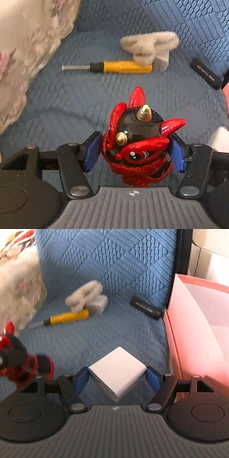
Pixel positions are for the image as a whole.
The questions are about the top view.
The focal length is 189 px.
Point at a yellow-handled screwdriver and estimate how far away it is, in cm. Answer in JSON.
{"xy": [120, 67], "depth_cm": 31.8}
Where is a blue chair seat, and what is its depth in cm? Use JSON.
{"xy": [75, 100], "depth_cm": 26.4}
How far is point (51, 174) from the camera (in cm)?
18.8
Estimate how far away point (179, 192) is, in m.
0.061
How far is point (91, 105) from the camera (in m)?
0.267
